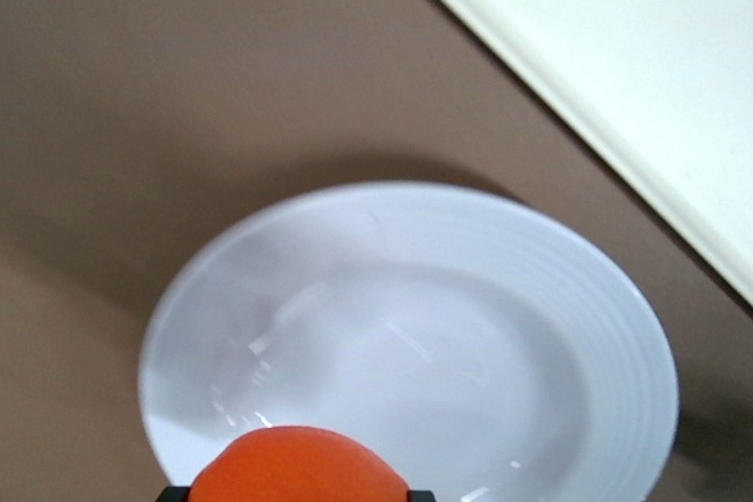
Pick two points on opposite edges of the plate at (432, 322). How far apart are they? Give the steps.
Actual span ≈ 20.9 cm
Opposite edges: (165, 292), (672, 434)
Span in pixels = √((672 - 165)² + (434 - 292)²) = 527 px
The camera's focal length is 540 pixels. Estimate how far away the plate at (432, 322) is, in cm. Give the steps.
Distance from the camera = focal length × actual span / span in pixels = 540 × 20.9 / 527 = 21.4 cm
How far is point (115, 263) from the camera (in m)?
0.238
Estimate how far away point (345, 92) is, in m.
0.192
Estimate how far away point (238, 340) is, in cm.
23.2
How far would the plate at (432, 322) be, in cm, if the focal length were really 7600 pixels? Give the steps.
Distance from the camera = focal length × actual span / span in pixels = 7600 × 20.9 / 527 = 301.4 cm
